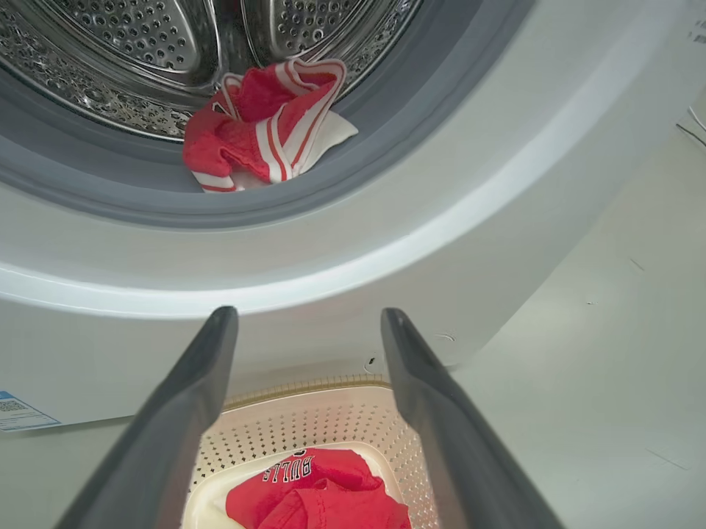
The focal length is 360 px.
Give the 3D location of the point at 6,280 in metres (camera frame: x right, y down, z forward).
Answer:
(-0.224, 0.009, 0.202)

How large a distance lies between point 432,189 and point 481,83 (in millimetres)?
71

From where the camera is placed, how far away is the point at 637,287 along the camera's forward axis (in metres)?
0.715

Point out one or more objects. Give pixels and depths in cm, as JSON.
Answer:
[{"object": "floor", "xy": [668, 255], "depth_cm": 79.7}, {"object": "machine", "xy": [315, 338], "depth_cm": 33.6}, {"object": "drum", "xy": [139, 34], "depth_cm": 41.4}]

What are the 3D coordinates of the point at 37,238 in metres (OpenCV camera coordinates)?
(-0.197, -0.017, 0.200)

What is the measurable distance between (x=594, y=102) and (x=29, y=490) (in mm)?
622

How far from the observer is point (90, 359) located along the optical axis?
0.896 feet

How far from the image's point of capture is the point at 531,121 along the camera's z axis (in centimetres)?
23.3

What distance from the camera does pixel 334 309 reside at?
1.006ft

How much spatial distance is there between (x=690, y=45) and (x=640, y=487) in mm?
509

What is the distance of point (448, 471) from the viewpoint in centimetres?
6.0

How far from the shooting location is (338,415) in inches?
14.35

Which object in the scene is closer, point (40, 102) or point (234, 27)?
point (40, 102)

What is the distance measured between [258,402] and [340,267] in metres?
0.148

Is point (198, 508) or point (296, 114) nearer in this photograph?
point (296, 114)

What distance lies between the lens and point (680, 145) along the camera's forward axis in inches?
45.82

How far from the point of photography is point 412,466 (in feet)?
1.194

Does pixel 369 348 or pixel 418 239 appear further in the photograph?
pixel 369 348
